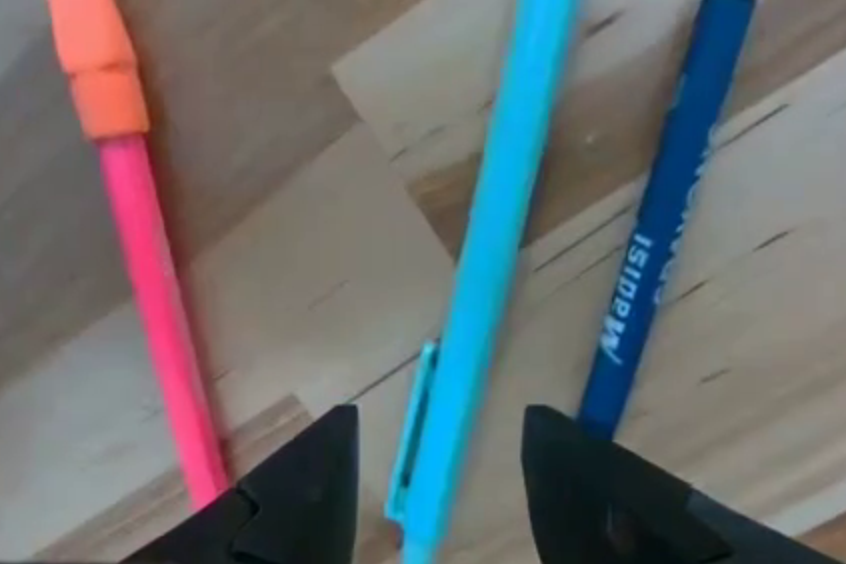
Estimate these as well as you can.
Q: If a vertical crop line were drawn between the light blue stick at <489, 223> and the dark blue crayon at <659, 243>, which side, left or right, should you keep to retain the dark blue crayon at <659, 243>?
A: right
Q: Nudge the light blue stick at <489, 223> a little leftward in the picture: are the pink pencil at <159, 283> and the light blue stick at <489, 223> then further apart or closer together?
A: closer together
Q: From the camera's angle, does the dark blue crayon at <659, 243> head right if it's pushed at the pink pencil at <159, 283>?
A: no
